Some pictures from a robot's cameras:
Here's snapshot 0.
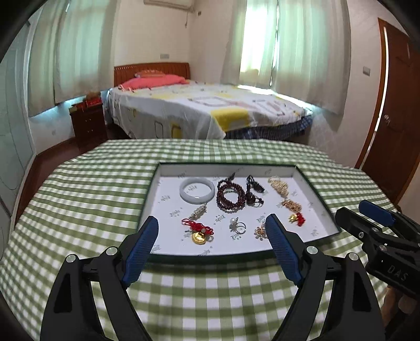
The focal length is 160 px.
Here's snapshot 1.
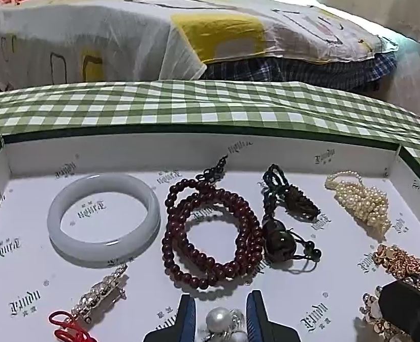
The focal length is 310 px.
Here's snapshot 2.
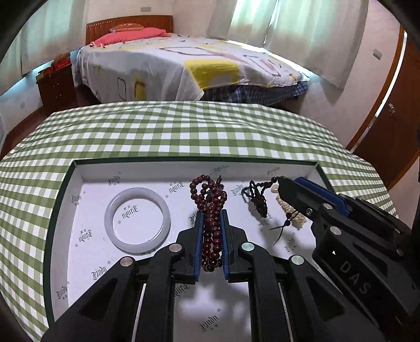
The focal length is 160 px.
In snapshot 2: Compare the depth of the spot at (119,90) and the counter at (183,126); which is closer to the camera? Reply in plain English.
Between the spot at (119,90) and the counter at (183,126), the one closer to the camera is the counter at (183,126).

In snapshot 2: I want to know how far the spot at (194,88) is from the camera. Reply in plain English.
The spot at (194,88) sits 14.0 inches from the camera.

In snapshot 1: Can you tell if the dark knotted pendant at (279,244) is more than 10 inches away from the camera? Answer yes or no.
no

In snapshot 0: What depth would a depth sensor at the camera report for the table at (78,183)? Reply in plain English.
Relative to the camera, the table at (78,183) sits at a depth of 11.8 inches.

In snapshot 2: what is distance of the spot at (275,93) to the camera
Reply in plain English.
Looking through the camera, the spot at (275,93) is about 32.0 inches away.

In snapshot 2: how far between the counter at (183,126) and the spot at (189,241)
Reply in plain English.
In the real scene, the counter at (183,126) and the spot at (189,241) are separated by 8.2 inches, point to point.

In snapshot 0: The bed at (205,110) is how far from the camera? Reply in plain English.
The range from the camera to the bed at (205,110) is 23.7 inches.

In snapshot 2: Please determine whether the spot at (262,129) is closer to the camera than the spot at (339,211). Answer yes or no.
no

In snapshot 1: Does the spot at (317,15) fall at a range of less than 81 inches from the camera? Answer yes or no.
yes

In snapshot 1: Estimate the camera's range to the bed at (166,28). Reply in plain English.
By my estimate, the bed at (166,28) is 17.4 inches from the camera.

